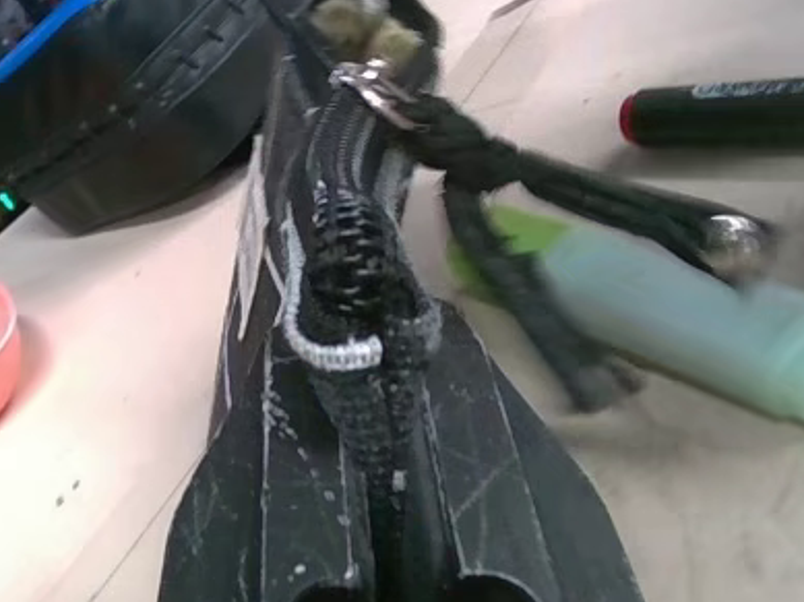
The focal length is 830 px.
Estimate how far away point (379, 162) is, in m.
0.10
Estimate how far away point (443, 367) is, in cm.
7.4
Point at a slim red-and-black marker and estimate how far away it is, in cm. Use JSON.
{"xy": [786, 108], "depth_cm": 21.7}
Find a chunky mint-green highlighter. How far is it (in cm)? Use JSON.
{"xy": [695, 317], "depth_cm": 17.4}
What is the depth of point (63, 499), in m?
0.28
